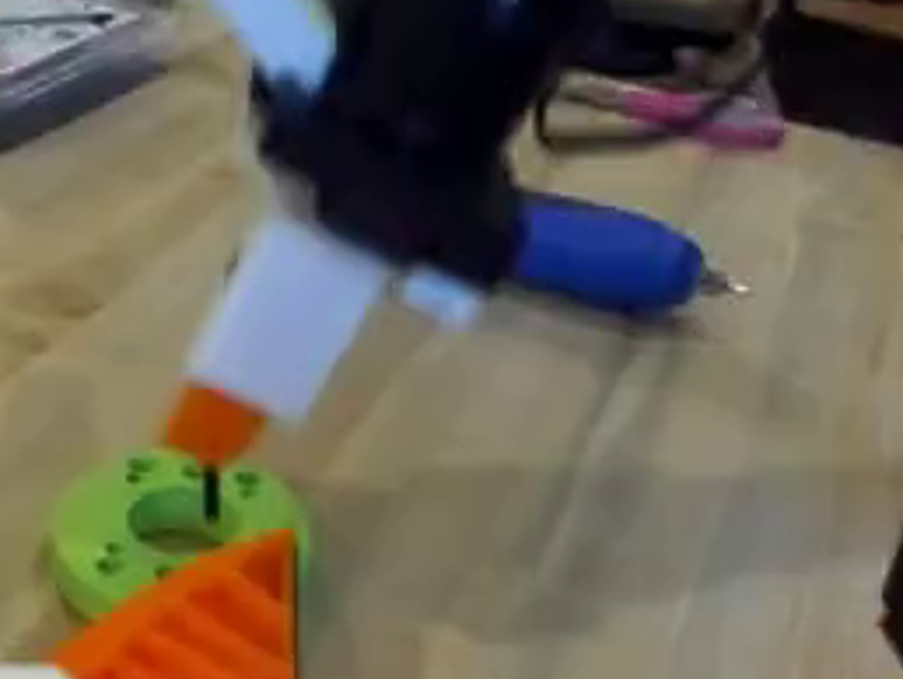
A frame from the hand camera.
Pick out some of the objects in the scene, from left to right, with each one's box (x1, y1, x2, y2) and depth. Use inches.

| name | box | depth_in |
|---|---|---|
| green ring | [49, 448, 312, 620] | 16.3 |
| blue screwdriver | [511, 192, 749, 322] | 24.0 |

